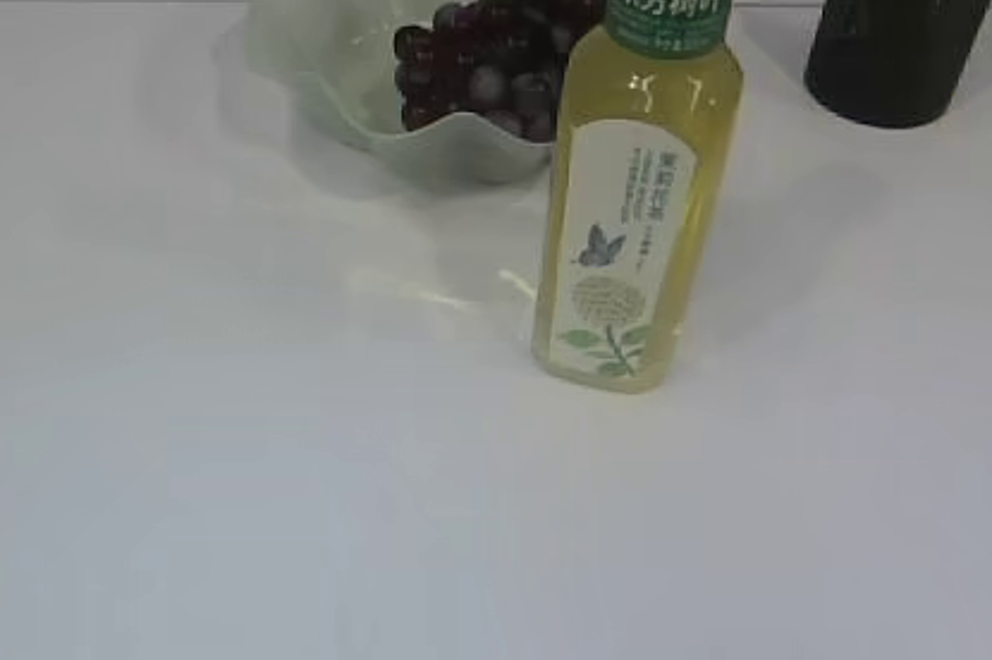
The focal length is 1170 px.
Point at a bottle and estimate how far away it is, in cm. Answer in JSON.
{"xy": [656, 82], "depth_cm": 35.0}
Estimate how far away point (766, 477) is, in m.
0.44
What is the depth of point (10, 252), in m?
0.49
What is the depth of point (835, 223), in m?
0.53
